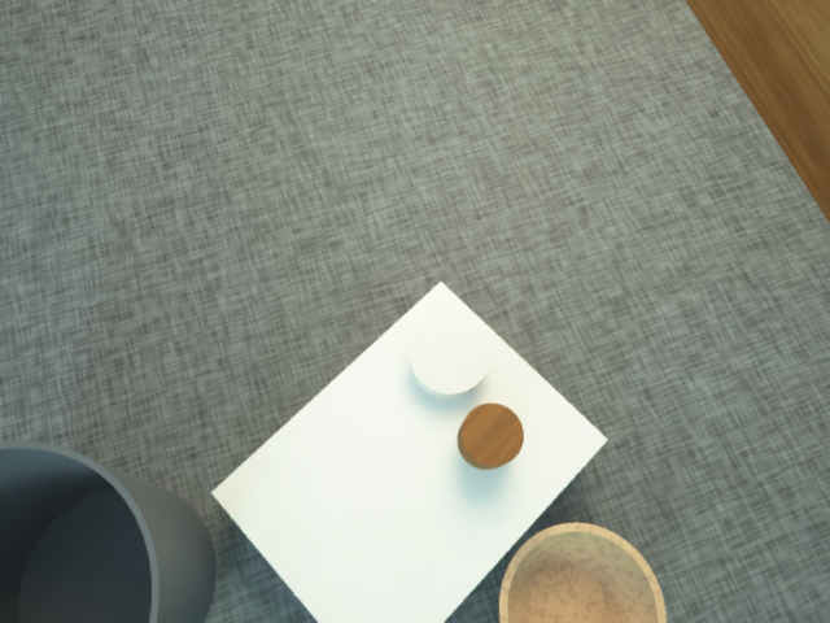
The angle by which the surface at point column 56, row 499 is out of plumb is 6°.
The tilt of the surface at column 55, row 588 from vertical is 90°.
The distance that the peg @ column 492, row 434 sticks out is 2.9 cm.
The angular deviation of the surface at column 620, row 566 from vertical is 29°.
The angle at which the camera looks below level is 71°.
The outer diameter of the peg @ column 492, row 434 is 3.2 cm.
